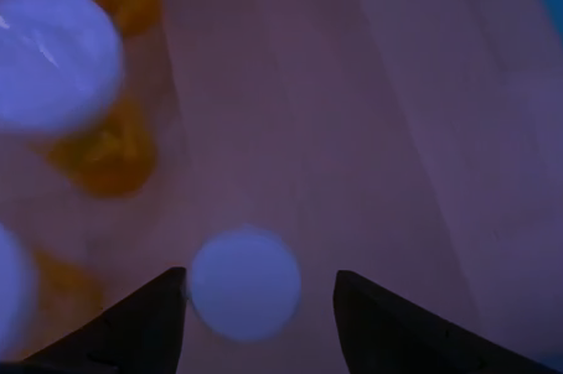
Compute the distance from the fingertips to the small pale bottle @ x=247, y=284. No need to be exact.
2 cm
